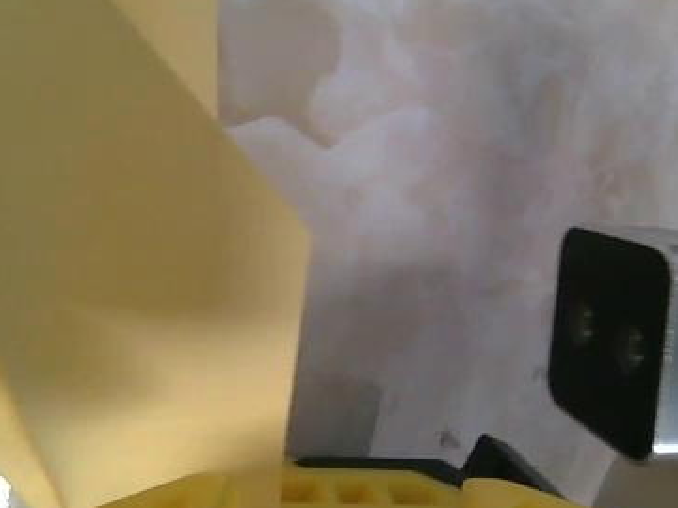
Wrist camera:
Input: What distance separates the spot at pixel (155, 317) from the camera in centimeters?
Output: Approx. 12.3 centimetres.
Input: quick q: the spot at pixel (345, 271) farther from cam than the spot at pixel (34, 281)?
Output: Yes.
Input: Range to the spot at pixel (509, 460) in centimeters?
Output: Approx. 17.9 centimetres.
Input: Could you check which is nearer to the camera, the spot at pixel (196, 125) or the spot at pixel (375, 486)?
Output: The spot at pixel (196, 125).
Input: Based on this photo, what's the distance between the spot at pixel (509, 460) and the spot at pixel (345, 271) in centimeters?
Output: Approx. 6.2 centimetres.
